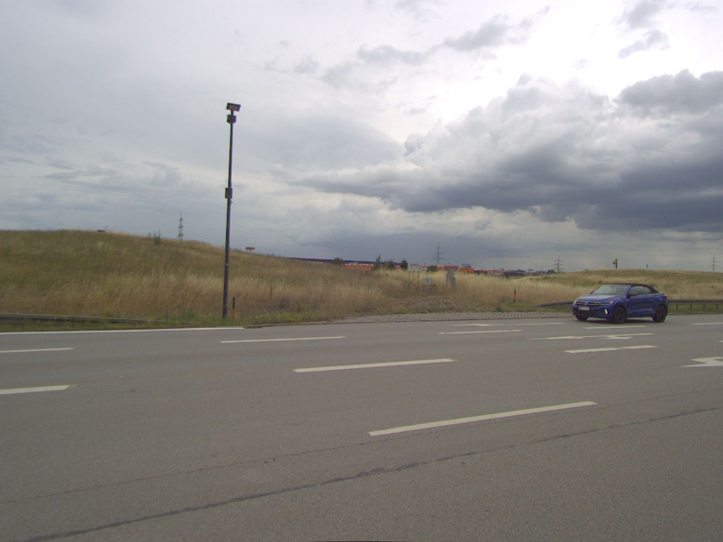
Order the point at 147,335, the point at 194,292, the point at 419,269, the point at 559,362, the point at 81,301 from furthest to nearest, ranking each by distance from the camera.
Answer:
the point at 419,269, the point at 194,292, the point at 81,301, the point at 147,335, the point at 559,362

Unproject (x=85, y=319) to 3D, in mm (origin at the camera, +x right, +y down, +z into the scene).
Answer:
(-7852, 1321, 12696)

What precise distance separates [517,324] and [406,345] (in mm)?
6297

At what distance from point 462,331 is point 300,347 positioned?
207 inches

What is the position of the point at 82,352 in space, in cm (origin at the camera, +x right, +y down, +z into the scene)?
(-516, 144, 823)

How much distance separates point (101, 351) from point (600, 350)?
9.95 metres

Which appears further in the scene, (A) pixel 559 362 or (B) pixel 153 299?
(B) pixel 153 299

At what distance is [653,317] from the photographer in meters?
18.4

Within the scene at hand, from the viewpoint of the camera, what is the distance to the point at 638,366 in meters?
7.69

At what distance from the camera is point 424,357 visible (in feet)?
26.7

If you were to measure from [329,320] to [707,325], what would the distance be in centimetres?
1295

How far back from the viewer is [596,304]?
17.9m

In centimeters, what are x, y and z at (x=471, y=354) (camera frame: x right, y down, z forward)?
(210, 154, 849)

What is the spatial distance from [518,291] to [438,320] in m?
12.4

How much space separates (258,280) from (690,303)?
2524cm

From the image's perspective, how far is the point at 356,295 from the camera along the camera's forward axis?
69.6 feet

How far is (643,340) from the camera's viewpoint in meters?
10.9

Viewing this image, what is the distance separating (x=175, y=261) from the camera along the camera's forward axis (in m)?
28.4

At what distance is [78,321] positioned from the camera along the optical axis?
12616 millimetres

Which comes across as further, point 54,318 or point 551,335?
point 54,318

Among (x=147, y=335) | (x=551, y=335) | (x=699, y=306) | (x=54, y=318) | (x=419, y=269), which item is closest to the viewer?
(x=147, y=335)

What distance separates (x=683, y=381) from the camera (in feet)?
21.7

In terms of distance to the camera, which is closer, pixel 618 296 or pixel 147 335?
pixel 147 335
